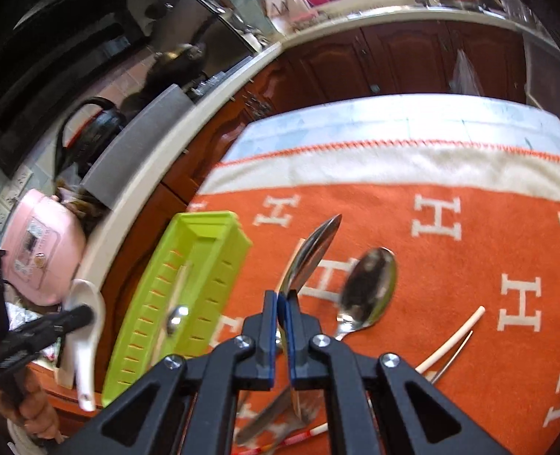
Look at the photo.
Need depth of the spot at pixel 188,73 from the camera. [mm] 617 mm
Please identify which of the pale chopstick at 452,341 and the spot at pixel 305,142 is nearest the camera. the pale chopstick at 452,341
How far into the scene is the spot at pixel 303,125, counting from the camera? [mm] 365 mm
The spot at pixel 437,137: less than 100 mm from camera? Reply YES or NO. NO
